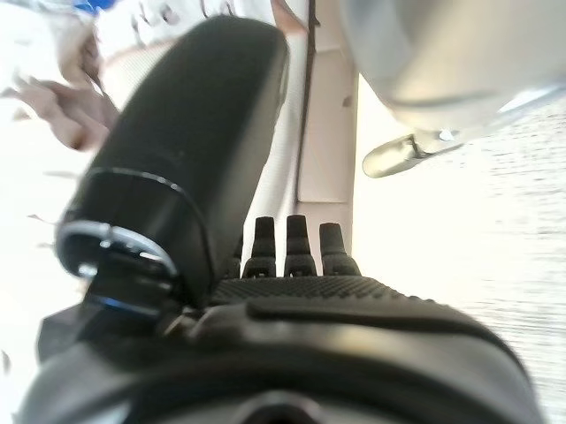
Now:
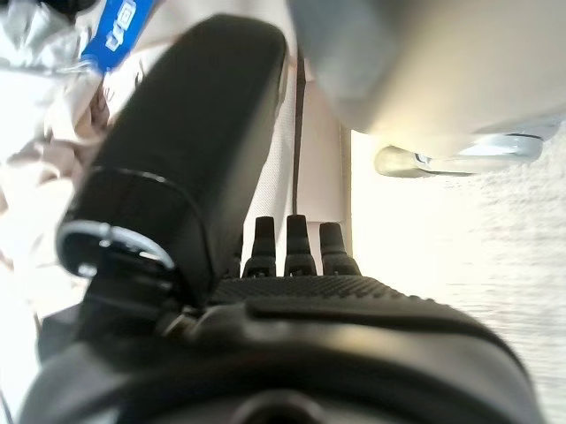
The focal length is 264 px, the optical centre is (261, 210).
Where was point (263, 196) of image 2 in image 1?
[281, 160]
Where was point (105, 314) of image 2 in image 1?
on the gripper
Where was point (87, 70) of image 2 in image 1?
[80, 9]
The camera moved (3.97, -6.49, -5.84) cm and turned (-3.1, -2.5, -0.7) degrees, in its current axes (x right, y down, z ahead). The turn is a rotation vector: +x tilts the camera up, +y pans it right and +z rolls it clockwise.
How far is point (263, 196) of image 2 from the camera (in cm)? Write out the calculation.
Match in image 1: (281, 160)
Lens distortion: small
With the camera's turn undone = (281, 160) rotated by (3.1, 2.5, 0.7) degrees = (294, 145)
Shift in y = 145 − 196 = -51 px
Pixels from centre = 145 − 210 = -65 px
Depth = (focal length × move down − pixels from centre × move ahead) / shift = (264 × (-6.49) − (-65) × (-5.84)) / (-51) = (-1713.36 − 379.6) / (-51) = -2092.96 / (-51) = 41.0 cm
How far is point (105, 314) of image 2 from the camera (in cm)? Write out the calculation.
Match in image 1: it moves with the camera, so can't triangulate
Estimated depth ≈ 5.5 cm
